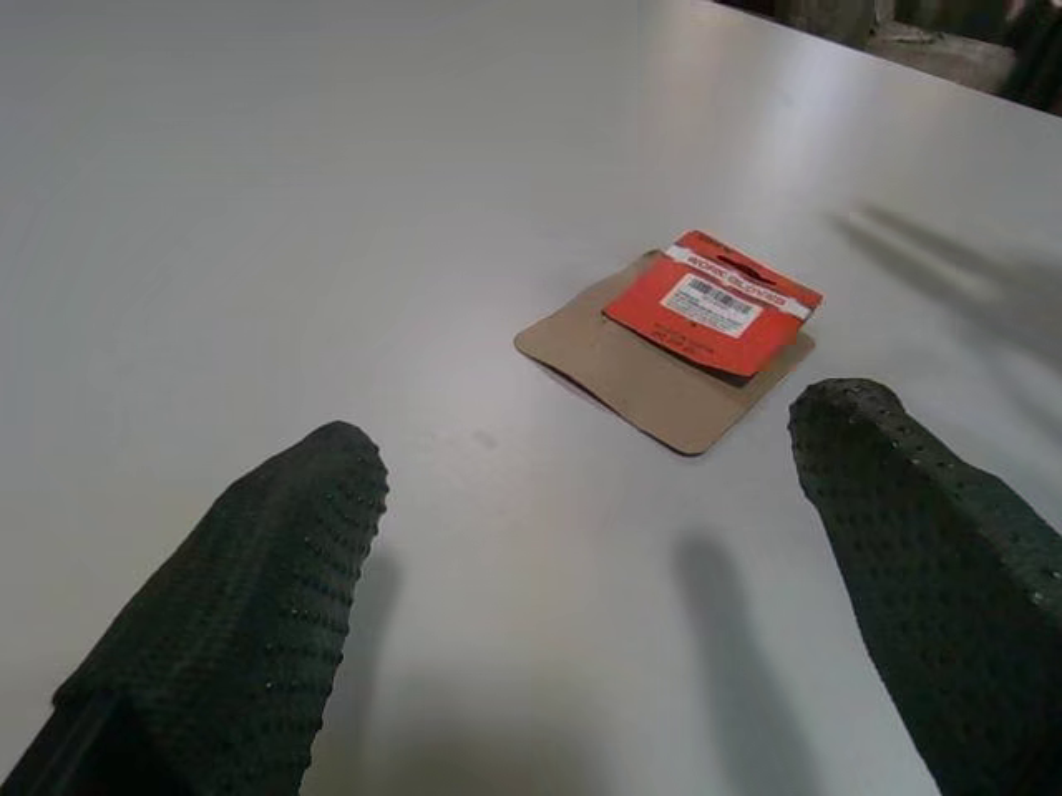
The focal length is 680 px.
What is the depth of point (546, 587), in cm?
13.8
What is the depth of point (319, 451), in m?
0.09
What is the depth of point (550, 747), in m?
0.12
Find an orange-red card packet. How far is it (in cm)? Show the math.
Location: (714, 305)
Edge pixels: (647, 271), (786, 344)
Apparent size = sqrt((786 - 647)^2 + (344 - 271)^2) = 157 px
Actual size: about 5.1 cm
Distance = focal length * actual size / apparent size = 680 * 5.1 / 157 = 22.1 cm
